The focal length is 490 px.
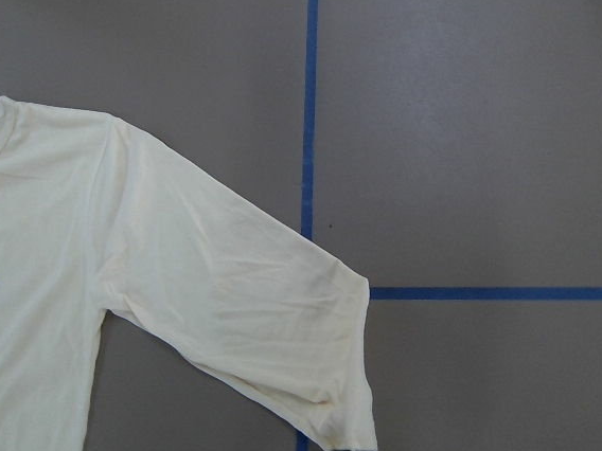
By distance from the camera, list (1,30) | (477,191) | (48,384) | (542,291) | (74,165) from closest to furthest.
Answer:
1. (542,291)
2. (477,191)
3. (48,384)
4. (74,165)
5. (1,30)

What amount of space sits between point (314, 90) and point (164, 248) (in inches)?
7.80

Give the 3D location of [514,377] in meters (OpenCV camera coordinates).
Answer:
(0.161, 0.114, 0.368)

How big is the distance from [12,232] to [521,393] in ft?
1.53

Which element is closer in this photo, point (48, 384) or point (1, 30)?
point (48, 384)

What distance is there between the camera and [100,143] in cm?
47.8

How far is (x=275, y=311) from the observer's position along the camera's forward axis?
0.41 metres

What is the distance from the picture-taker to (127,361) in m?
0.42

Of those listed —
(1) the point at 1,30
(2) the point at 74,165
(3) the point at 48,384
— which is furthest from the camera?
(1) the point at 1,30

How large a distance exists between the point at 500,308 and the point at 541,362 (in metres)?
0.05

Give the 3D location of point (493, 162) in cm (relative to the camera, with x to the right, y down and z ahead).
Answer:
(16.2, -5.3, 40.7)

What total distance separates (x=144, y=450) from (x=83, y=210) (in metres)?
0.22

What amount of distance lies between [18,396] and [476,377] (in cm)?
38.5

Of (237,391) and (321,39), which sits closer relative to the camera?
(237,391)

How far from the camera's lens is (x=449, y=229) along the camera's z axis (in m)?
0.40

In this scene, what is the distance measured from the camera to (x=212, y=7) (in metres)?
0.49

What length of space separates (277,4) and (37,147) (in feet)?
0.91

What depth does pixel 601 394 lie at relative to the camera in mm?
356

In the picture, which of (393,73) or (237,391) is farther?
(393,73)

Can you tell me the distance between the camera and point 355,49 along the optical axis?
0.45 meters

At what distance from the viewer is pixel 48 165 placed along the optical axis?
482 millimetres

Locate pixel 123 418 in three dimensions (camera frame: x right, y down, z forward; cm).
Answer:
(-14.7, 16.0, 41.3)

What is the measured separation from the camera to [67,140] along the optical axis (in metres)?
0.48
